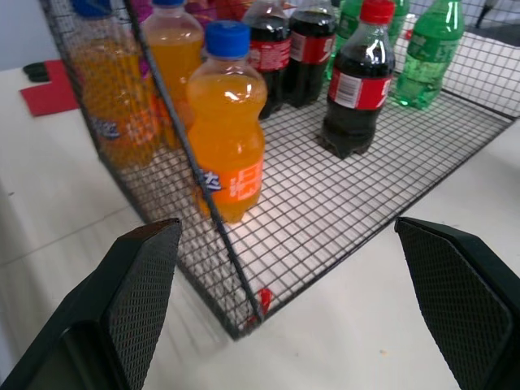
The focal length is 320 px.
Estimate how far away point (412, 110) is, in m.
0.442
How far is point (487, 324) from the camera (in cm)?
6.4
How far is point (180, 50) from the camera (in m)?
0.270
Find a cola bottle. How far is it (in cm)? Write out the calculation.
Pixel: (366, 60)
Endpoints: (333, 72), (389, 84)
Apparent size = sqrt((389 - 333)^2 + (84 - 72)^2) = 57 px
Actual size ≈ 5.3 cm
Distance from the camera = focal length * actual size / apparent size = 320 * 5.3 / 57 = 29.8 cm
